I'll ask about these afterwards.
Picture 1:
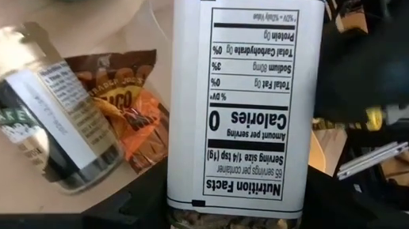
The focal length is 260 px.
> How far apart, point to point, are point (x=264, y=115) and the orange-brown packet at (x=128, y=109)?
18.9 cm
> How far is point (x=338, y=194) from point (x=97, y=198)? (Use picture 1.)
21.3 cm
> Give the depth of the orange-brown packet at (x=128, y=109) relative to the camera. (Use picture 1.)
24.0 cm
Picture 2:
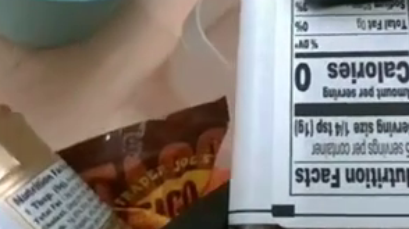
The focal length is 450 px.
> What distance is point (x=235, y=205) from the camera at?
7.8 cm
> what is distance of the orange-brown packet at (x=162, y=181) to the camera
21.3 cm
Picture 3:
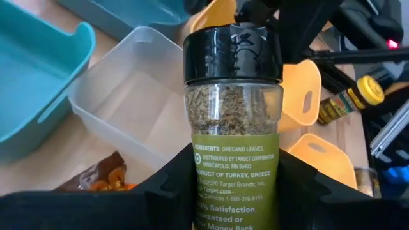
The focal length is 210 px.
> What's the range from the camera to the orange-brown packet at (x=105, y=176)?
18.0 cm
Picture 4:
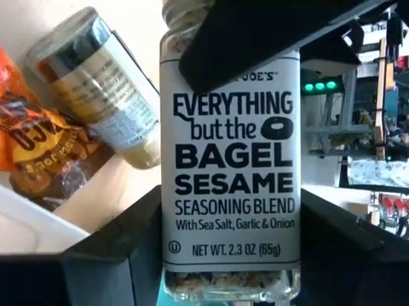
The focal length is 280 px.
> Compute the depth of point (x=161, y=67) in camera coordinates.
8.3 cm
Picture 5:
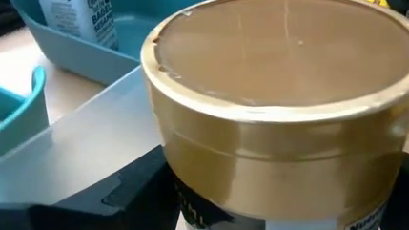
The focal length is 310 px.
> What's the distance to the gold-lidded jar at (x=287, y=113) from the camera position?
4.7 cm
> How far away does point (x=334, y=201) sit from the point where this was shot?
5.9 cm
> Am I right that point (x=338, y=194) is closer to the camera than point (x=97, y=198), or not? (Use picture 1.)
yes
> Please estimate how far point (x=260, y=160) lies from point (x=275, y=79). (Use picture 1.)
2.3 cm
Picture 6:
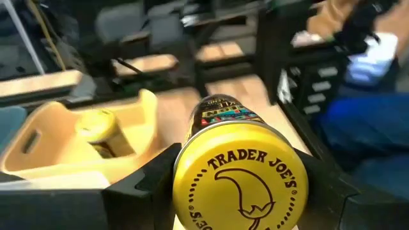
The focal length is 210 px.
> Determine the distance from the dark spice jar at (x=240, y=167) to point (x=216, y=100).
5.7 cm
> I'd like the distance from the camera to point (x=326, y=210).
6.6 cm
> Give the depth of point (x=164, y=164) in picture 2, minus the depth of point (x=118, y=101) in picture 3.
-4.3 cm
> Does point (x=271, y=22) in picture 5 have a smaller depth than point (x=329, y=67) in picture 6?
yes
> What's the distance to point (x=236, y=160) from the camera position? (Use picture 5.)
5.5 cm
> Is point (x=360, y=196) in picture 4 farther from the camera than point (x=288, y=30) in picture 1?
yes
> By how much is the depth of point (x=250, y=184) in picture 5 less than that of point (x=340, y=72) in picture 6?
48.0 cm
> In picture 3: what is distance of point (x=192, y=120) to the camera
8.3 cm
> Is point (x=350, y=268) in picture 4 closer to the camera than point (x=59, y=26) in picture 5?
yes
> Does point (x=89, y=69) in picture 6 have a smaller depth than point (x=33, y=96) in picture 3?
no
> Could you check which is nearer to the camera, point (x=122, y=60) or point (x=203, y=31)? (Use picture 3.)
point (x=203, y=31)
